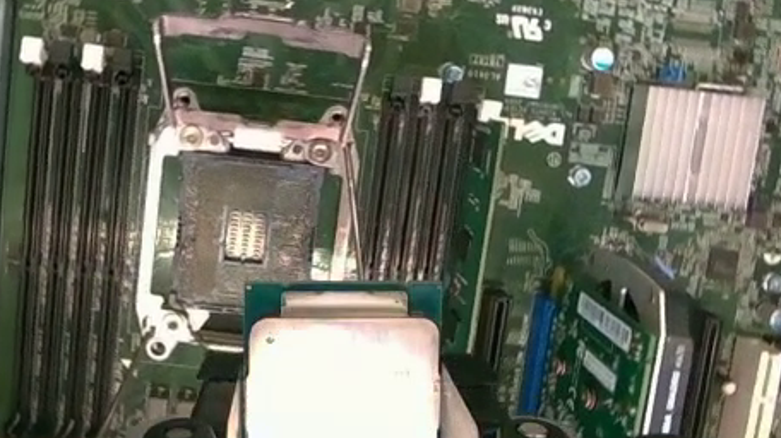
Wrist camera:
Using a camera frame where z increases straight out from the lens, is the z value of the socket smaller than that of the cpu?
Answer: no
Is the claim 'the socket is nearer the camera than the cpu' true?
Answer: no
